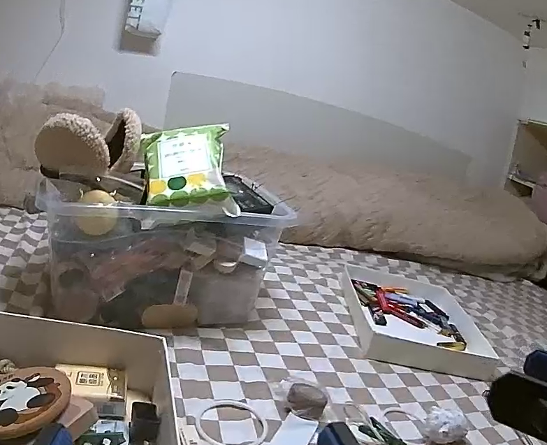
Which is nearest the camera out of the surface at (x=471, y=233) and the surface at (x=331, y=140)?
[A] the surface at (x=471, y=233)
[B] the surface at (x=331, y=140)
[A]
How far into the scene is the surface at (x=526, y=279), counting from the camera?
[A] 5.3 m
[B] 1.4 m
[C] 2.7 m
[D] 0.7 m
[B]
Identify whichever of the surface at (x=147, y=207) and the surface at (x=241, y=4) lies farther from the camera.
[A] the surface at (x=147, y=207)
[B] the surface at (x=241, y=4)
[B]
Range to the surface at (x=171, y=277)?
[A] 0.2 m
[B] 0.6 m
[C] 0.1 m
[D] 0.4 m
[B]
